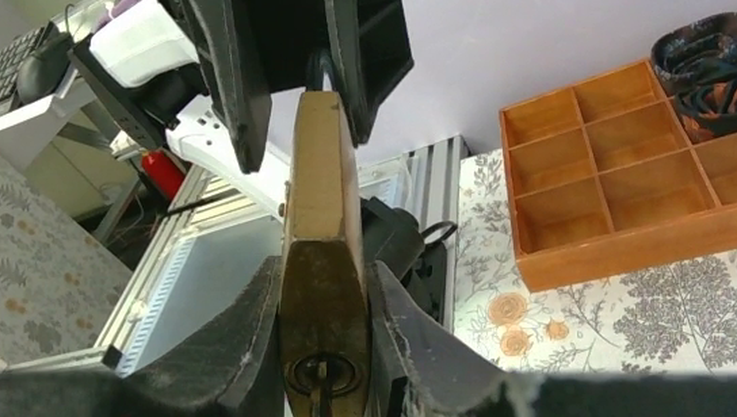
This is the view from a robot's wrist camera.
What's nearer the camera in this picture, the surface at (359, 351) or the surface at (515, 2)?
the surface at (359, 351)

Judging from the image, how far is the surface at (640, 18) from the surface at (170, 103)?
0.531m

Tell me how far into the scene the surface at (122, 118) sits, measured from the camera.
0.534m

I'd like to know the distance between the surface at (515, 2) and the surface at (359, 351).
0.664m

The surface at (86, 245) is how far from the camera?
2.402m

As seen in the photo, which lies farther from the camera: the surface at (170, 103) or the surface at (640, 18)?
the surface at (640, 18)

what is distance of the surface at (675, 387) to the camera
0.035m

